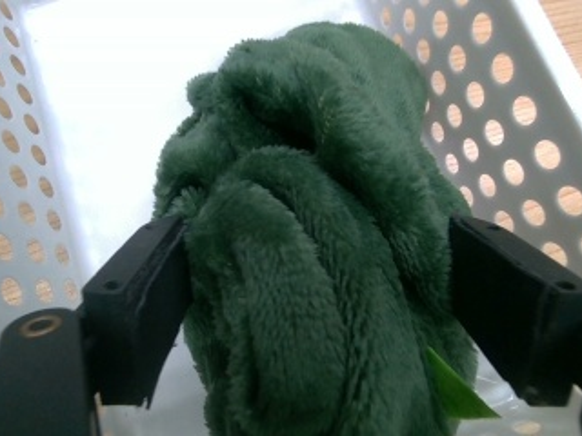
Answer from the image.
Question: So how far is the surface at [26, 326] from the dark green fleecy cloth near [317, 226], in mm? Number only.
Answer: 52

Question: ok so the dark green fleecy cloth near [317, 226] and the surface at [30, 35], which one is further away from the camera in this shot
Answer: surface at [30, 35]

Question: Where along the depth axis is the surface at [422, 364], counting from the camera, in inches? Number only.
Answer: 3.3

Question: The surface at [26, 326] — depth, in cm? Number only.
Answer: 6.1

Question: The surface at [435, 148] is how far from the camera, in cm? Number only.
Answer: 16.3

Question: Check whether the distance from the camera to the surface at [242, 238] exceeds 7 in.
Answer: no

